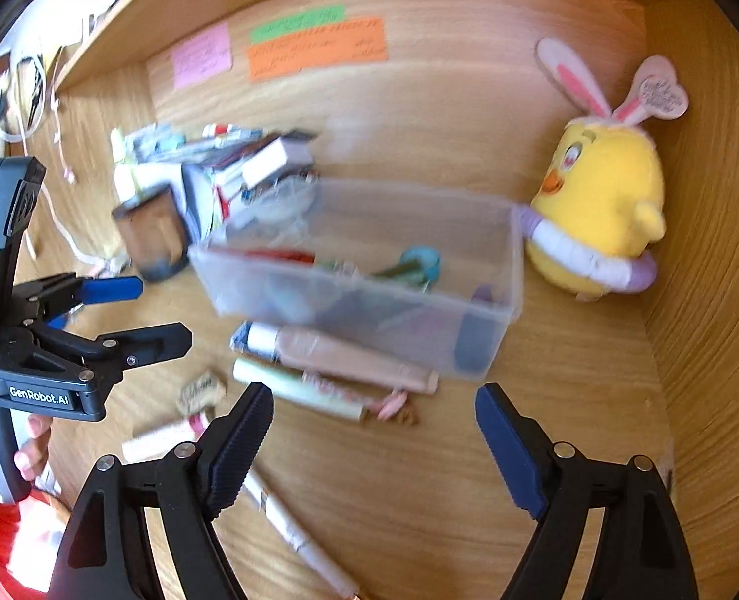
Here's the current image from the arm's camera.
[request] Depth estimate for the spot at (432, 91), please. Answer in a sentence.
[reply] That's 29.6 cm.
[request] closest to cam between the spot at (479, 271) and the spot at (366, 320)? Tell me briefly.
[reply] The spot at (366, 320), by the look of it.
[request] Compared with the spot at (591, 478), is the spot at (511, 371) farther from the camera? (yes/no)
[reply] yes
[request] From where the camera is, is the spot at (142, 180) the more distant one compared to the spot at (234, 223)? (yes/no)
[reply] yes
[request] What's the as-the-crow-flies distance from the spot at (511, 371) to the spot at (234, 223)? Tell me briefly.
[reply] Around 27.5 cm.
